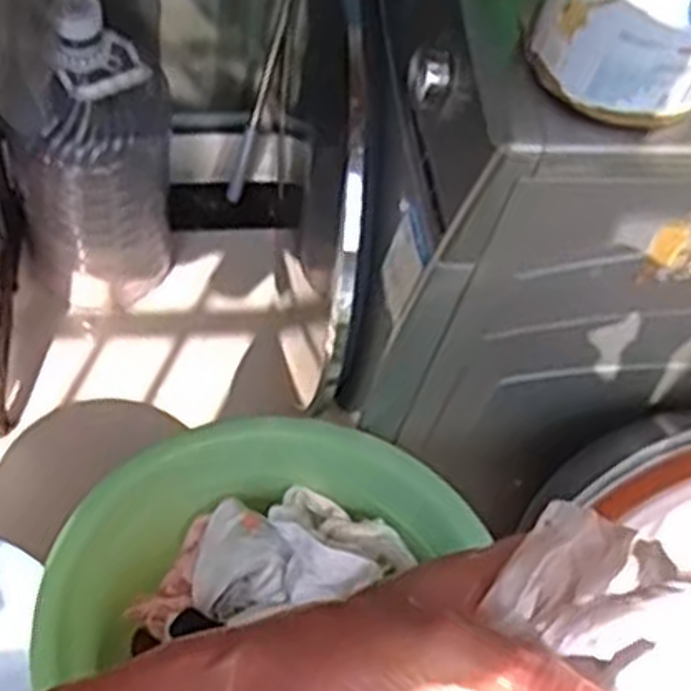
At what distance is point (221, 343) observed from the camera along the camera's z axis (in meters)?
1.674

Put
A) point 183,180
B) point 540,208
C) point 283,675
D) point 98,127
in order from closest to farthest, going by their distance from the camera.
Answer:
point 283,675 → point 540,208 → point 98,127 → point 183,180

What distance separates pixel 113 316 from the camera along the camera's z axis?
65.43 inches

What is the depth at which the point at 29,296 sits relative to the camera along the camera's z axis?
1.648 meters

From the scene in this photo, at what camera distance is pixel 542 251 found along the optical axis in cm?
85.9

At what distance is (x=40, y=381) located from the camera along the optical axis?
1577 mm

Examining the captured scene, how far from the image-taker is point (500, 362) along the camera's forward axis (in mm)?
1014

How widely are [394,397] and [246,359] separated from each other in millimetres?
628

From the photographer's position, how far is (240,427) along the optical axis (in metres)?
1.086

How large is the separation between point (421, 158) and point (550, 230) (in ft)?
0.397

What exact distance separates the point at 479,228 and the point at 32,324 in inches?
38.91

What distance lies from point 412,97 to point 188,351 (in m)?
0.859

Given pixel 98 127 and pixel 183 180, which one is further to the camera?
pixel 183 180

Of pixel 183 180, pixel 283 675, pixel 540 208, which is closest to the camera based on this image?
pixel 283 675

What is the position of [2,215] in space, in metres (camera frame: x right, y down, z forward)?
(-0.515, -0.194, 1.532)

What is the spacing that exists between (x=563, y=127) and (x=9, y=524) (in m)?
1.056

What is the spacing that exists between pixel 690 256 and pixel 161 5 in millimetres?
1265

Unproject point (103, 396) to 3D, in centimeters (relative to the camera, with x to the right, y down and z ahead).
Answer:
(-37.6, 7.9, 157.9)

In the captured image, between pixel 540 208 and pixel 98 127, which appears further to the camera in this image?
pixel 98 127

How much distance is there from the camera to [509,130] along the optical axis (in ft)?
2.516

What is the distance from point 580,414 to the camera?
1.117 meters

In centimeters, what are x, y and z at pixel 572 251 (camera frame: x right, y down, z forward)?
(17.3, -7.0, 86.3)

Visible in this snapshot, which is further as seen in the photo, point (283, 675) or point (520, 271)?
point (520, 271)
